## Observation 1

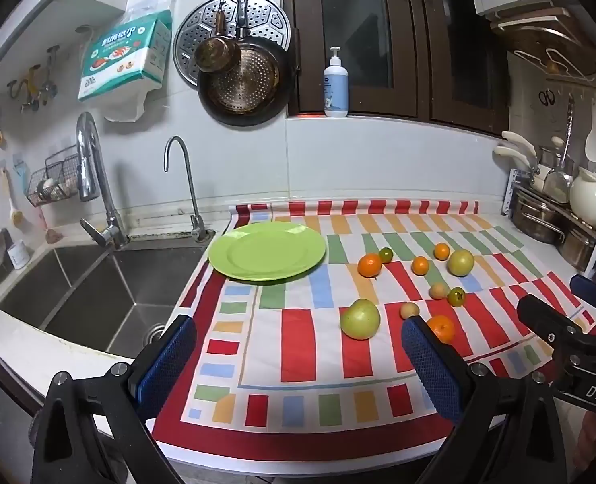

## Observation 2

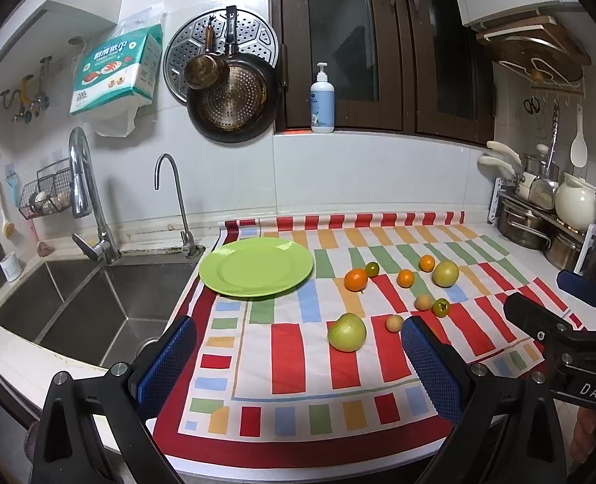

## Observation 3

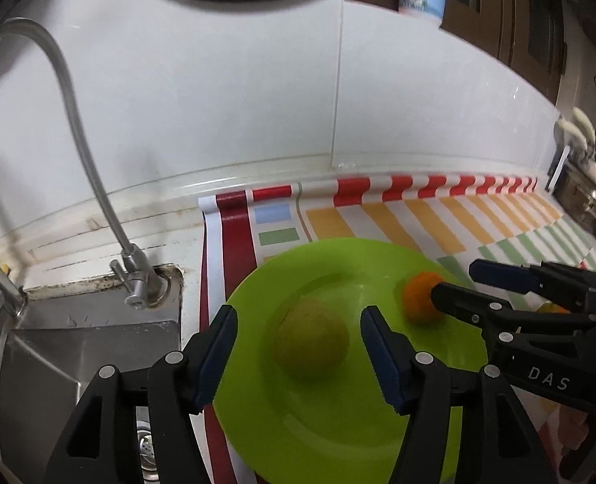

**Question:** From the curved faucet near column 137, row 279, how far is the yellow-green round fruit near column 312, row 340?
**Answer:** Approximately 6.3 inches.

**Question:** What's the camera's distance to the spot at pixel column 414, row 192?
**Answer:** Approximately 12.7 inches.

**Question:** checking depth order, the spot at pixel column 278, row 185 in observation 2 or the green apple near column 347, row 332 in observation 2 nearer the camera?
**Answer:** The green apple near column 347, row 332 in observation 2.

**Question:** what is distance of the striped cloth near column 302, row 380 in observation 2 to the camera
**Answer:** Approximately 10.3 inches.

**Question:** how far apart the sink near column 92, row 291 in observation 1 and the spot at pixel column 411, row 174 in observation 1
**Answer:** Approximately 36.0 inches.

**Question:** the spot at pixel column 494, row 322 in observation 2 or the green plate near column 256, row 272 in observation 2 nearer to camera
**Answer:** The spot at pixel column 494, row 322 in observation 2.

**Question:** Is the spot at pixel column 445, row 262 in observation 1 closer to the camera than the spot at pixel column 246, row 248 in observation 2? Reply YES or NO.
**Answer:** YES.

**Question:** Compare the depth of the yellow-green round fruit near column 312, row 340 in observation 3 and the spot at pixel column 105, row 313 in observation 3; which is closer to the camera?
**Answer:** The yellow-green round fruit near column 312, row 340 in observation 3.

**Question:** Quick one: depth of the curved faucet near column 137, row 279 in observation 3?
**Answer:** Approximately 7.2 inches.

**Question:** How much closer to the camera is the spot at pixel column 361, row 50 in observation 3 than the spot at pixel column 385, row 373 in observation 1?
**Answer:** 1.8 inches.

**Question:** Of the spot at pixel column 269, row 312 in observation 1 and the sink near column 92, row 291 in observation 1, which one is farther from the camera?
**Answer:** The sink near column 92, row 291 in observation 1.

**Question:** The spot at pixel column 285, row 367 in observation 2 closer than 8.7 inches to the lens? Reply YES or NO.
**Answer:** NO.

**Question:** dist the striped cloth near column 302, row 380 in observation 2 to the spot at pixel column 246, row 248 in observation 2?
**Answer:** Approximately 13.6 inches.

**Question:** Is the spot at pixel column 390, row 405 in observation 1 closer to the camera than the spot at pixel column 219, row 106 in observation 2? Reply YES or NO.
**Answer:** YES.

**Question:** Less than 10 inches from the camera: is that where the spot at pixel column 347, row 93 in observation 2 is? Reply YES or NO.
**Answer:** NO.

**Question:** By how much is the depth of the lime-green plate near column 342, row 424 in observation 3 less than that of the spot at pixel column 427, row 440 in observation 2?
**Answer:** 1.7 inches.

